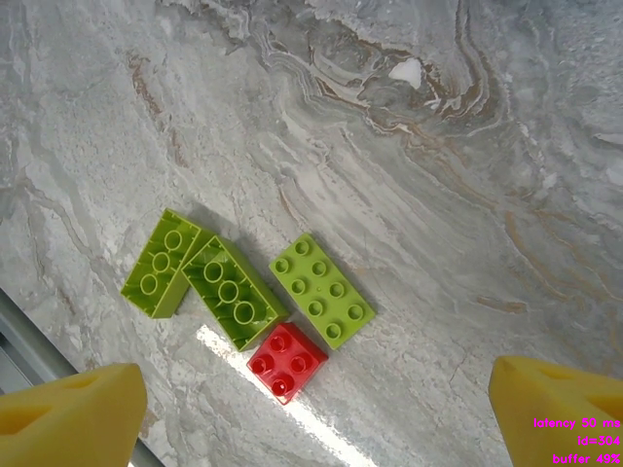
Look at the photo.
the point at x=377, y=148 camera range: 23.3 cm.
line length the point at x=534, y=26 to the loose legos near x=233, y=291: 23.6 cm.
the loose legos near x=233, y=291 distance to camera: 23.2 cm.
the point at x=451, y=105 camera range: 22.4 cm.
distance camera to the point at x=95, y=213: 29.0 cm.
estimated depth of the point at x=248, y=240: 24.8 cm.
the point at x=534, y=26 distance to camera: 21.8 cm.
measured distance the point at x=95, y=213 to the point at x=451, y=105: 26.5 cm.
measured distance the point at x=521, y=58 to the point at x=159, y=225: 24.0 cm.
